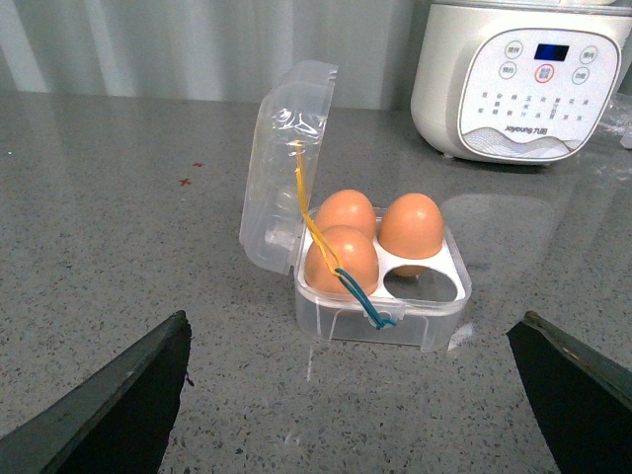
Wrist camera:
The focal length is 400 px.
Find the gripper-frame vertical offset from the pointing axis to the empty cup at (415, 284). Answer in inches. You'd move 3.4 in down.
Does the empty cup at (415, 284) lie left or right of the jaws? Hmm, right.
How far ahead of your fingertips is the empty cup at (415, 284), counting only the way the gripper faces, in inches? 5.4 in along the approach axis.
